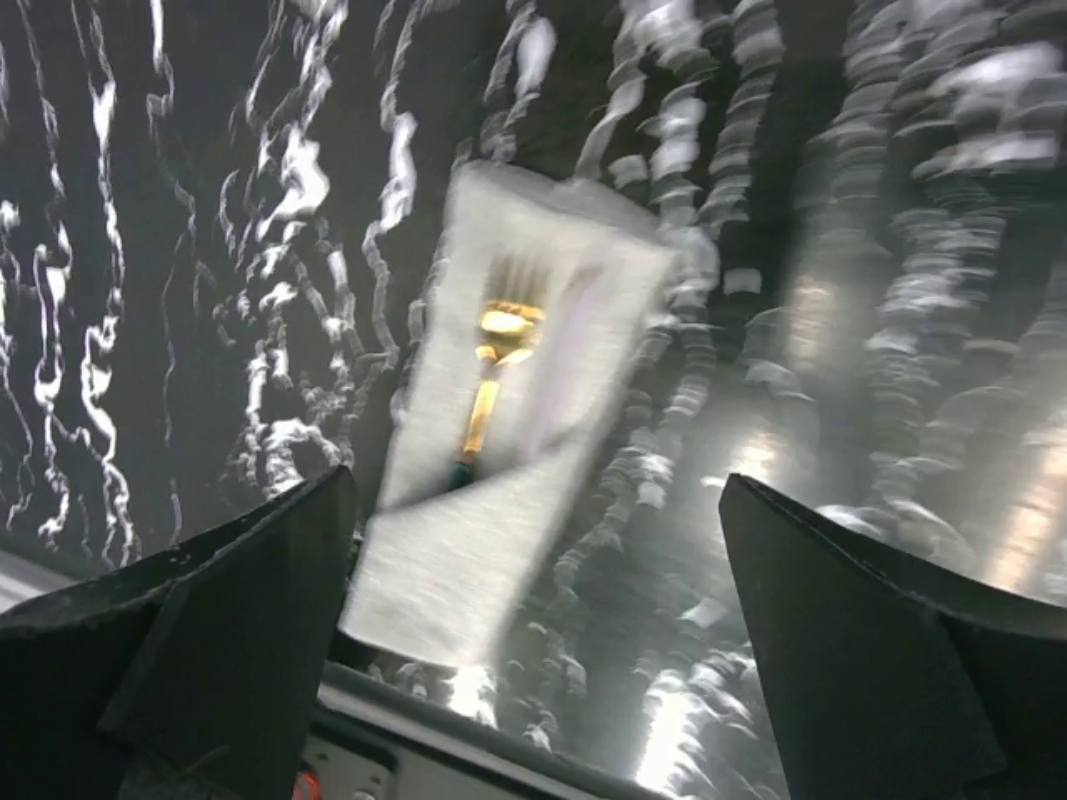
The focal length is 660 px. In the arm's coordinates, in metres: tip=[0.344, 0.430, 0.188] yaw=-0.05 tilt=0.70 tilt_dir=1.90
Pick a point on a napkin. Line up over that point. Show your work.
Napkin: at (450, 559)
Spot straight below the gripper: (643, 369)
Offset right in the picture ≈ -0.091 m
Offset up in the picture ≈ -0.098 m
Picture right, in the arm's axes = (cos(yaw), sin(yaw)) = (cos(-0.05), sin(-0.05)) = (0.999, -0.050)
Picture up, in the arm's axes = (-sin(yaw), cos(yaw)) = (0.050, 0.999)
Move = offset right × picture right + offset up × picture up = -0.091 × (0.999, -0.050) + (-0.098) × (0.050, 0.999) = (-0.096, -0.093) m
Target = tip + move = (0.344, 0.430) + (-0.096, -0.093) = (0.248, 0.337) m
Length of the move = √((-0.096)² + (-0.093)²) = 0.134 m
Already lined up (within 0.02 m)? 0.134 ≥ 0.02, so no
